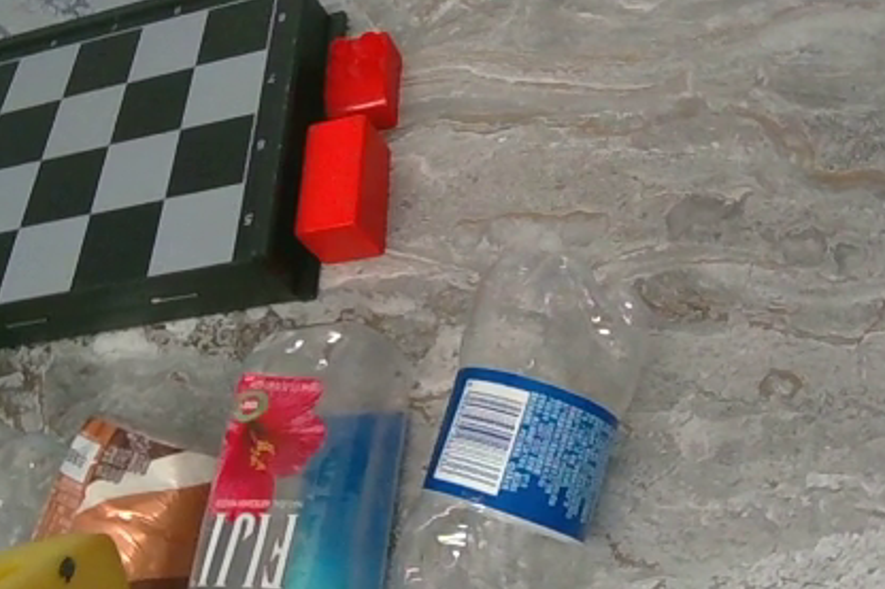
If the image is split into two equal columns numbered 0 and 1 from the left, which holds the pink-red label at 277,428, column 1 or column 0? column 0
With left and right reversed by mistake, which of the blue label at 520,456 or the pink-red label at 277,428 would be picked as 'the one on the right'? the pink-red label
